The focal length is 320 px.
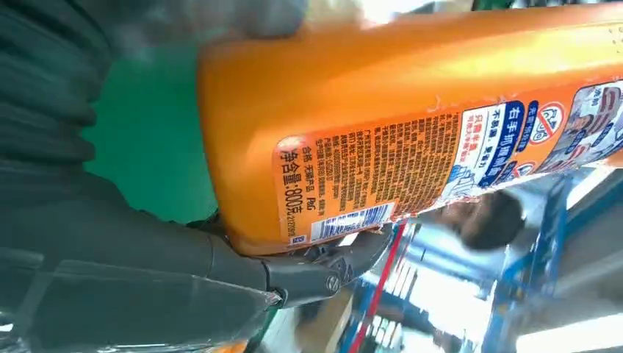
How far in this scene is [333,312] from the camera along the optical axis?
104.7cm

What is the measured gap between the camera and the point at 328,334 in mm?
1014
